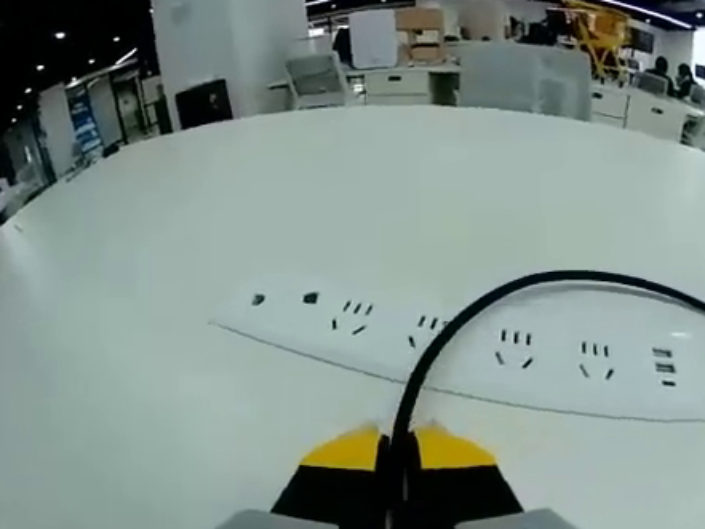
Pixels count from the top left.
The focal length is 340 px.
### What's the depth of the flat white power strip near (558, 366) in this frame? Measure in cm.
13.0 cm.

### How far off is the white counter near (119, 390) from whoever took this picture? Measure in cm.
15.6 cm.

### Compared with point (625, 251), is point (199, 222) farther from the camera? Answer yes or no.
Yes.

